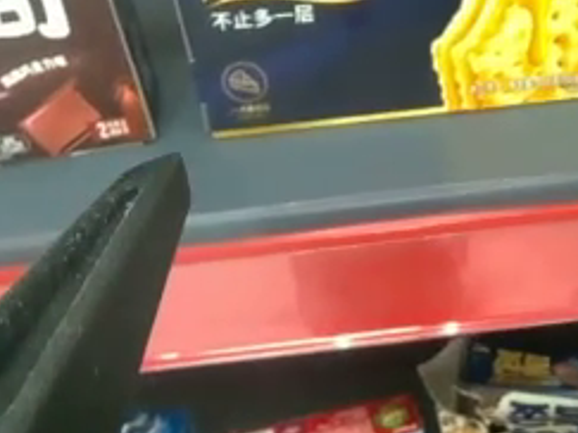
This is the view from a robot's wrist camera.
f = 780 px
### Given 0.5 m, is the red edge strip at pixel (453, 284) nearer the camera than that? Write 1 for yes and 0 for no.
1

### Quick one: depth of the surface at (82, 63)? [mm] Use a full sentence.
Measured from the camera, the surface at (82, 63) is 293 mm away.

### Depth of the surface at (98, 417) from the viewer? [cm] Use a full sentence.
Looking through the camera, the surface at (98, 417) is about 9.8 cm away.

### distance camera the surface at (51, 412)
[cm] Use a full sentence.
The distance between the lens and the surface at (51, 412) is 8.7 cm.

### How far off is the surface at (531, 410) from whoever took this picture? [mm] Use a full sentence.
The surface at (531, 410) appears at a camera distance of 486 mm.

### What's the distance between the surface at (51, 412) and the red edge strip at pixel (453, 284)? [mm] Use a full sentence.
Going straight from the surface at (51, 412) to the red edge strip at pixel (453, 284) covers 190 mm.

